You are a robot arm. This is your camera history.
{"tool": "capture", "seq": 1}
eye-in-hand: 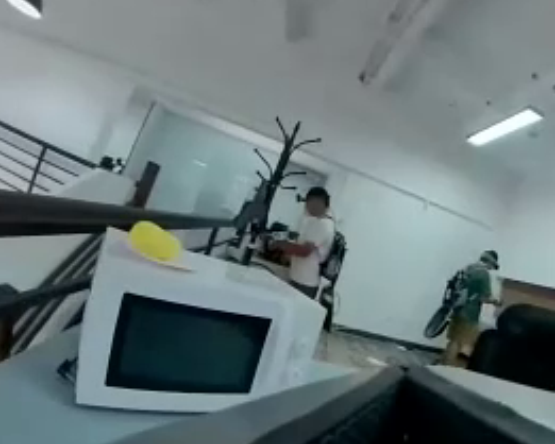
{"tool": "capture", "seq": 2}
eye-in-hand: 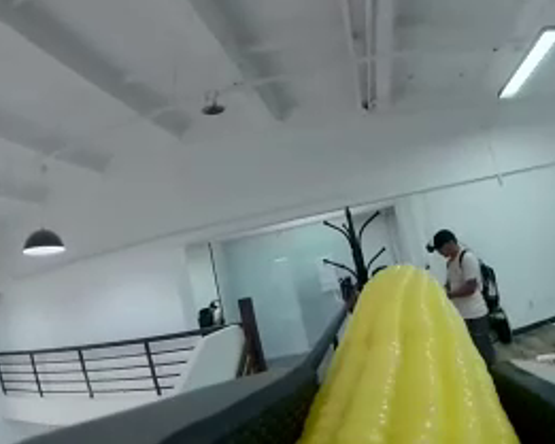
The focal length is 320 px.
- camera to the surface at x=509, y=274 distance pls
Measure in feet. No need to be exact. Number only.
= 11
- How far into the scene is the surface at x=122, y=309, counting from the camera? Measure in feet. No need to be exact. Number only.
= 16
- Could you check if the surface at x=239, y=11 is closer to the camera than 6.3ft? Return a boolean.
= False
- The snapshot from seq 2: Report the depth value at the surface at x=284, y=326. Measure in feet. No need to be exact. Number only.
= 17
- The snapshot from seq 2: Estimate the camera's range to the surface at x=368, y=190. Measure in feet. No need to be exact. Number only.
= 13
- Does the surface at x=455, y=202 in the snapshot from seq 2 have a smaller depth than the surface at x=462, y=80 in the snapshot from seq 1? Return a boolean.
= False
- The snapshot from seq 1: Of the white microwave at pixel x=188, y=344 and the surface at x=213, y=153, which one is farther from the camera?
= surface at x=213, y=153
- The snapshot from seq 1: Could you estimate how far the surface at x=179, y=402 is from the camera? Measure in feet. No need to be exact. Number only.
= 2
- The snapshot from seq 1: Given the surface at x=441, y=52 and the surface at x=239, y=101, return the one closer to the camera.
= surface at x=441, y=52
